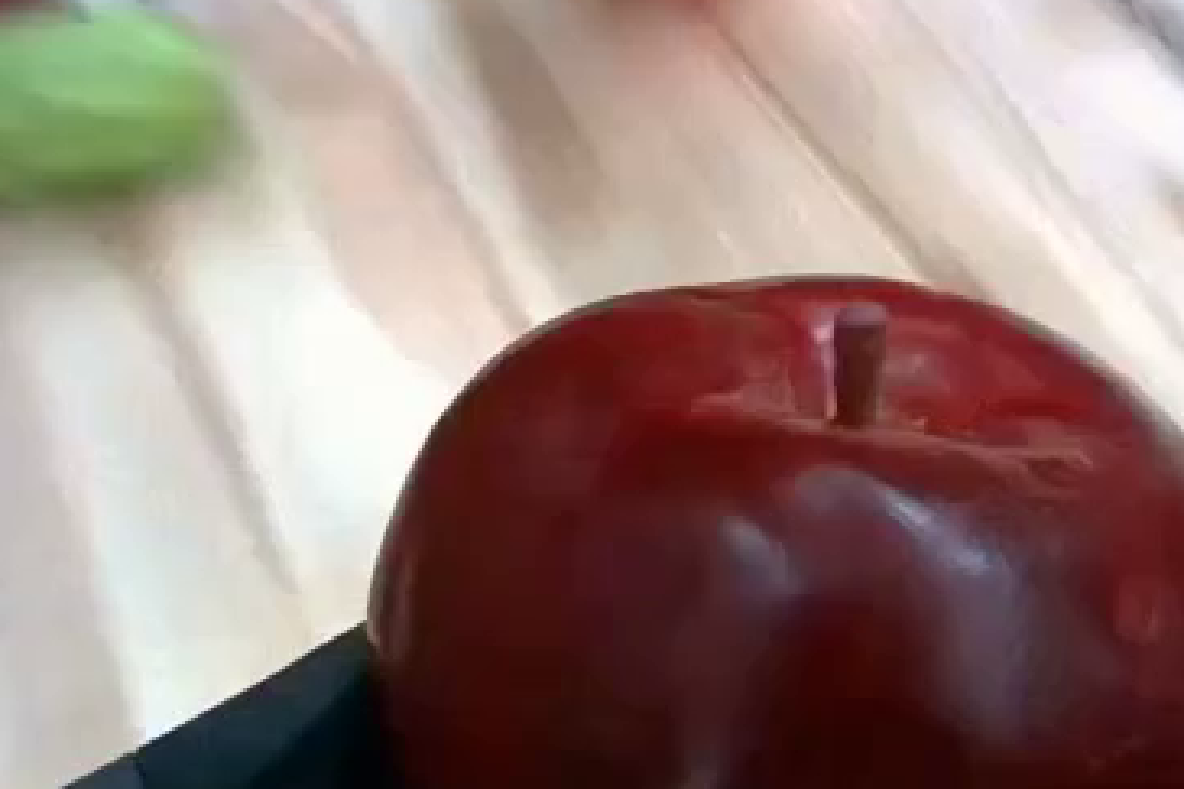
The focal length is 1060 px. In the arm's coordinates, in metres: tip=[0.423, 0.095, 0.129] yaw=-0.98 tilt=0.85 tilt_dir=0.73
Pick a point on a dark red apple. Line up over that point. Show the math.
Dark red apple: at (832, 667)
Where the gripper would land: (815, 676)
Offset right in the picture ≈ 0.003 m
Offset up in the picture ≈ -0.013 m
Picture right, in the arm's axes = (cos(yaw), sin(yaw)) = (cos(-0.98), sin(-0.98)) = (0.557, -0.830)
Picture up, in the arm's axes = (-sin(yaw), cos(yaw)) = (0.830, 0.557)
Move = offset right × picture right + offset up × picture up = 0.003 × (0.557, -0.830) + (-0.013) × (0.830, 0.557) = (-0.009, -0.010) m
Goal = tip + move = (0.423, 0.095) + (-0.009, -0.010) = (0.414, 0.085) m
Distance to move = √((-0.009)² + (-0.010)²) = 0.013 m
Lined up before the move (within 0.02 m)? 0.013 < 0.02, so yes
